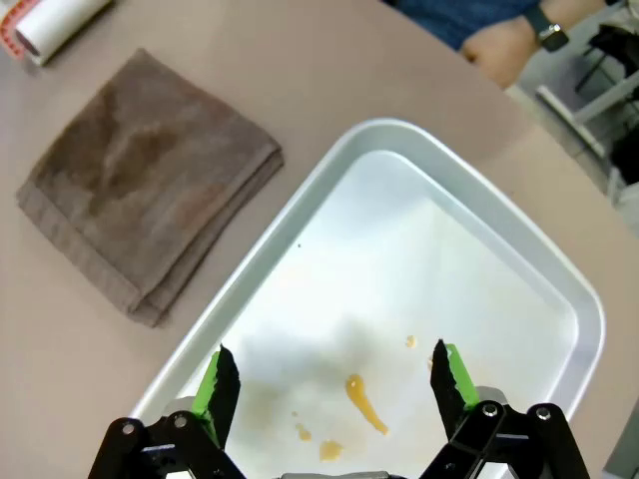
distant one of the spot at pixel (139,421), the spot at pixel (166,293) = spot at pixel (166,293)
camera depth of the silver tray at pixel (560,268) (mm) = 237
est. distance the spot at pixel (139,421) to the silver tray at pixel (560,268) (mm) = 286
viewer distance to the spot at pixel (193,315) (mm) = 242
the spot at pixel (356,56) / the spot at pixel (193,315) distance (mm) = 240
